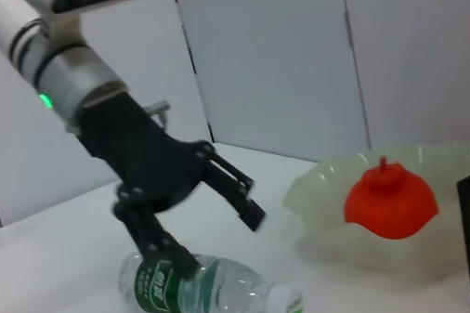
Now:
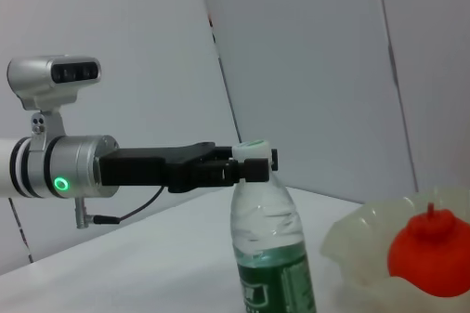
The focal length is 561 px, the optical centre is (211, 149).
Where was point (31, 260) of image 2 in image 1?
[0, 225]
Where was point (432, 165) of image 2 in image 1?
[384, 124]
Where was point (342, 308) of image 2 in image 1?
[303, 255]
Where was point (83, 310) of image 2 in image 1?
[56, 268]
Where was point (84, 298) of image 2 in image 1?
[57, 257]
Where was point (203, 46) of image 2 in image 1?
[166, 12]
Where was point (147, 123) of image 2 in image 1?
hidden
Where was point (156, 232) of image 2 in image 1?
hidden
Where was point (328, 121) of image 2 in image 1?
[288, 84]
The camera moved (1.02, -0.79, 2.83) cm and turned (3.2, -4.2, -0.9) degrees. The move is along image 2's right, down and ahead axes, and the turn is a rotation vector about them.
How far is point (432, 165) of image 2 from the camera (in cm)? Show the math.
Same point in image 1: (384, 124)
Lens distortion: small
With the camera's turn undone = (384, 124) rotated by (-3.2, 4.2, 0.9) degrees = (430, 158)
Disparity in y = 158 - 165 = -7 px, too small to triangulate
Depth ≈ 64.6 cm
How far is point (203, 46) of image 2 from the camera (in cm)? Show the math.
Same point in image 1: (166, 12)
Lens distortion: small
With the camera's turn undone = (166, 12) rotated by (-3.2, 4.2, 0.9) degrees = (209, 45)
Disparity in x = 209 - 203 = 6 px, too small to triangulate
Depth ≈ 97.7 cm
